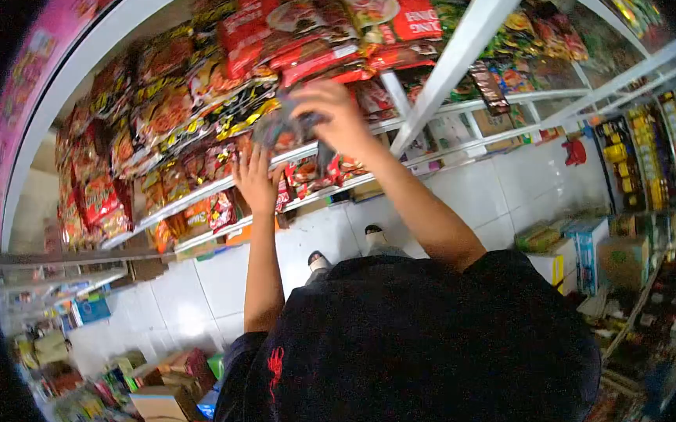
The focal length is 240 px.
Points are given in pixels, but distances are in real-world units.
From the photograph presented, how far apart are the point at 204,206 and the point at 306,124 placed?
2.077ft

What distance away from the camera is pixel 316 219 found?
126.4 centimetres

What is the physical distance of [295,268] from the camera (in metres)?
1.276

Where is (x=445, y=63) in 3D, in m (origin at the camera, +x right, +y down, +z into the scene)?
(0.125, -0.176, 0.226)

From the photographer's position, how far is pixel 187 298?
125.4 cm

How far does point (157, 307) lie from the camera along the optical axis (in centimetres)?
123.3

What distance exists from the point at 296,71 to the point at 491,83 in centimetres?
43.0

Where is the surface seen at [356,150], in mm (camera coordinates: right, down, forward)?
(24, -78, 303)

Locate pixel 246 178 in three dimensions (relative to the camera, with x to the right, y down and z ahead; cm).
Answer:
(-16.5, -5.9, 40.9)

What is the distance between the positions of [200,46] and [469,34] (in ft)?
1.394

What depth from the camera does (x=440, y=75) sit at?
247 mm

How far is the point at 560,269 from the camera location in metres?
0.760

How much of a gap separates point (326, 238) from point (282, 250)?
0.847 ft

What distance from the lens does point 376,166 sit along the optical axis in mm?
305

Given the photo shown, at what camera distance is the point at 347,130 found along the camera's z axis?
0.959ft

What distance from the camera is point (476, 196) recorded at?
4.454 feet
